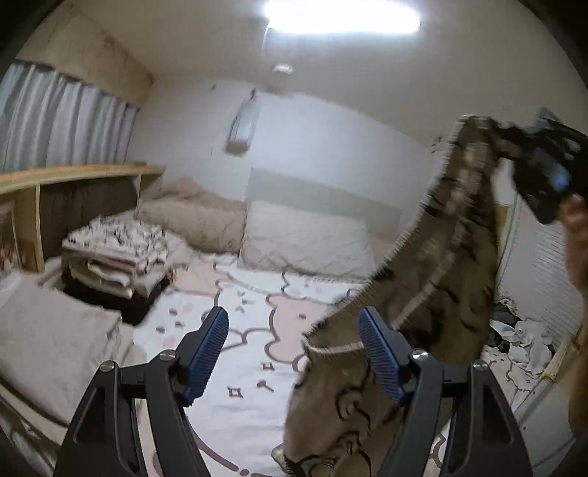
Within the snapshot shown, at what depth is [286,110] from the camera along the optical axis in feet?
4.088

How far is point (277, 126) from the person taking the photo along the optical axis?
4.186 ft

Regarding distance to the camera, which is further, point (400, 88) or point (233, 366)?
point (400, 88)

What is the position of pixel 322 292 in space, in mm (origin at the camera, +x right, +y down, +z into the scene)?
(117, 165, 861)

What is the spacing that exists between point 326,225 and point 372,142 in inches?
31.51

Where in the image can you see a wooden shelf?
(74, 176)

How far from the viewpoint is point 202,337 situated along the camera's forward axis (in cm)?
8.2

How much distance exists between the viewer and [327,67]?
1087 millimetres

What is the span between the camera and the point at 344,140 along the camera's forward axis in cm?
137.4

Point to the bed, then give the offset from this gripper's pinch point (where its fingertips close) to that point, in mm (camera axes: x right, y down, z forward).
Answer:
[250,367], offset (-86, 210, 286)

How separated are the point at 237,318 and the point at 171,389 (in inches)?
21.92

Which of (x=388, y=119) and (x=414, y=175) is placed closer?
(x=388, y=119)

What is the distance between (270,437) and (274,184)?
1.340m

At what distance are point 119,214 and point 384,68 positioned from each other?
1.807 metres

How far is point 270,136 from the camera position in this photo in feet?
4.230

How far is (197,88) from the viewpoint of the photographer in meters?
1.083

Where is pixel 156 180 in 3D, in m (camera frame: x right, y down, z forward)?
(-0.887, -0.456, 1.218)

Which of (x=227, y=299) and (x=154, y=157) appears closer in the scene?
(x=227, y=299)

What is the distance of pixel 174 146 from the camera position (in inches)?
46.82
